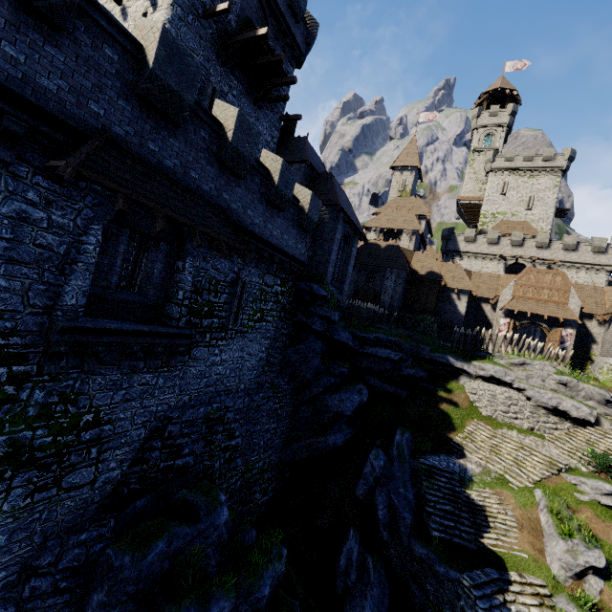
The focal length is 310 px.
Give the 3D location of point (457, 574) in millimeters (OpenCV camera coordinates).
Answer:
(6277, 11108, 12672)

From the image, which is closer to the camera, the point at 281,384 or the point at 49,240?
the point at 49,240

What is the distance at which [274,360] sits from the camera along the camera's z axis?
16.8 metres

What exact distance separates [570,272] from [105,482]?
5305 cm

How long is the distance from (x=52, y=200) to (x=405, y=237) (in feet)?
112

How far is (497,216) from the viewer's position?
164ft

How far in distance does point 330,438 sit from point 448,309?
21.5 meters

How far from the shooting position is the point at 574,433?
2098cm

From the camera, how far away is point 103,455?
30.4 feet

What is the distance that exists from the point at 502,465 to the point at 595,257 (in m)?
36.8

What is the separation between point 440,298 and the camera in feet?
110

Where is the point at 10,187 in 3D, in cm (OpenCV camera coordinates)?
(-613, -246, 636)

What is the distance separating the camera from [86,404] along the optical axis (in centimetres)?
854

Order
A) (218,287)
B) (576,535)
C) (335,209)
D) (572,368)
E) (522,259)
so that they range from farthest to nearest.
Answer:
1. (522,259)
2. (572,368)
3. (335,209)
4. (576,535)
5. (218,287)

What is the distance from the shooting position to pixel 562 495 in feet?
52.6

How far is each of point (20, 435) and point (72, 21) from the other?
367 inches

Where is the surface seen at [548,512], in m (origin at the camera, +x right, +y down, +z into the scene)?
(11.86, 10.09, 14.98)

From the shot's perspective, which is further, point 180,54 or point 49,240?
point 180,54

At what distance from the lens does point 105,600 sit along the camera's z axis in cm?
799

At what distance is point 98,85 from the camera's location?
23.2 feet

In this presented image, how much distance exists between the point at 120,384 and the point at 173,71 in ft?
29.3

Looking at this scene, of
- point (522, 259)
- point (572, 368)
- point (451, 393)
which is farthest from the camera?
point (522, 259)

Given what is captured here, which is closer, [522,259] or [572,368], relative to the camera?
[572,368]
